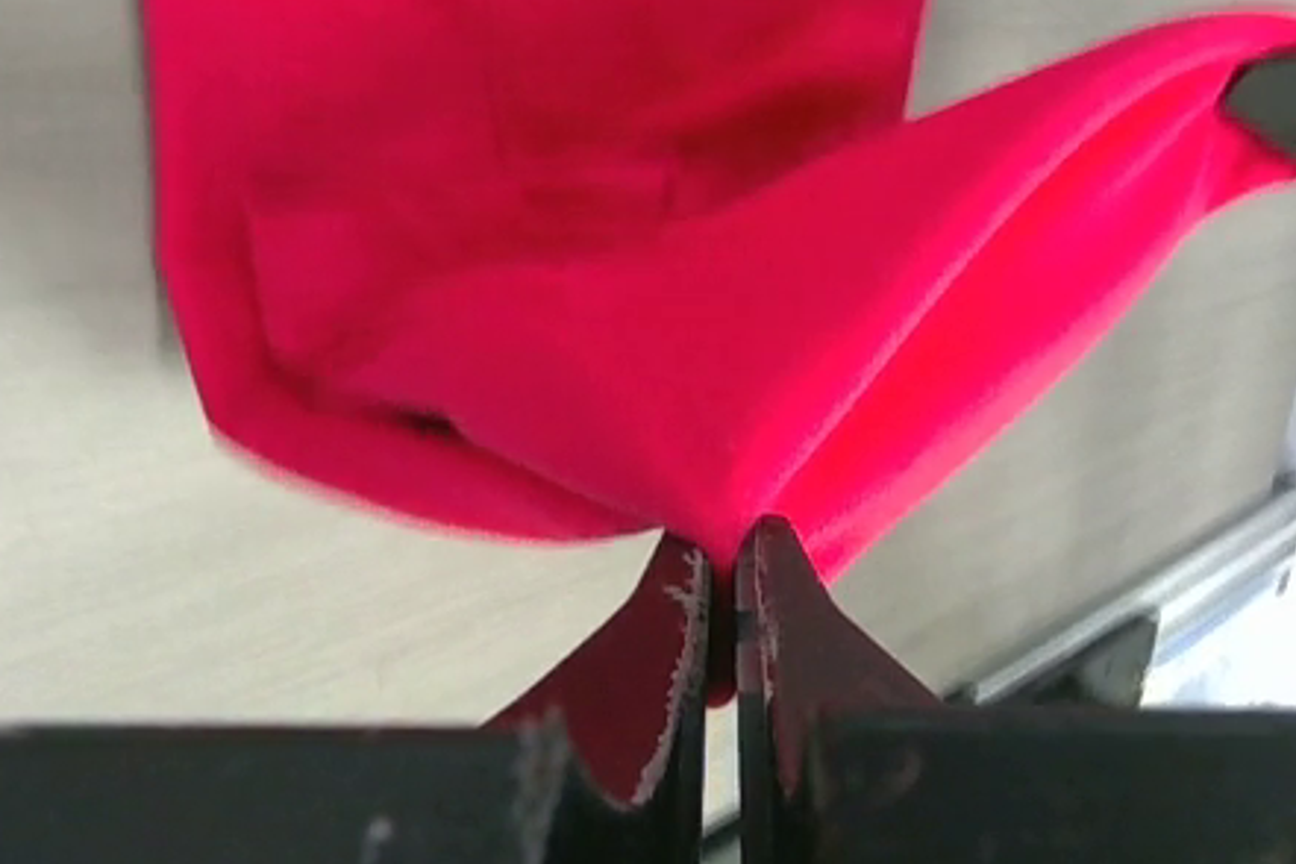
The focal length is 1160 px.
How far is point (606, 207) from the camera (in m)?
0.293
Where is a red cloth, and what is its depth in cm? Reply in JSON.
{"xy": [639, 201], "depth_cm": 30.0}
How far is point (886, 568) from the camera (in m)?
0.450
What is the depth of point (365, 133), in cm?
24.9
